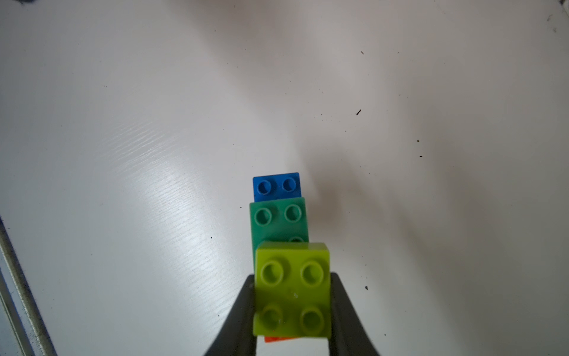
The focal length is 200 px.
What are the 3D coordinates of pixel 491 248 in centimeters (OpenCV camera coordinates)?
(24.3, 8.1, 23.5)

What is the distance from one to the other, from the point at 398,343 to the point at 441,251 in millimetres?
109

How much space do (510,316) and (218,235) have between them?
34.8 cm

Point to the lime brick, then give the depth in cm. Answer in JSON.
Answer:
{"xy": [292, 297], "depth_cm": 8.2}

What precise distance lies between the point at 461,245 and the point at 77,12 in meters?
0.515

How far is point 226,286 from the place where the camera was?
0.718 feet

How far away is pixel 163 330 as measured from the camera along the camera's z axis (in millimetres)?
213

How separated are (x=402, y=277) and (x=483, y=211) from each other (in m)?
0.125

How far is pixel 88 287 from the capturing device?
212 mm

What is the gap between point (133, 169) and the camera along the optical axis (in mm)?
223

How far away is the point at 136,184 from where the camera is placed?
22.2 cm

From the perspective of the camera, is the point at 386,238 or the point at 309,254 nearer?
the point at 309,254

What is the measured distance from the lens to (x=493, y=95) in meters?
0.249

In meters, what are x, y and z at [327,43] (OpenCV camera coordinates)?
(0.049, -0.150, 0.243)

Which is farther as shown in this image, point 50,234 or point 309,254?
point 50,234

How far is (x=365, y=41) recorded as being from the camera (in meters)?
0.246

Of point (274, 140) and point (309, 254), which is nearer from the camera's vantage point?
point (309, 254)

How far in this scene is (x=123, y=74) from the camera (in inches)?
9.01
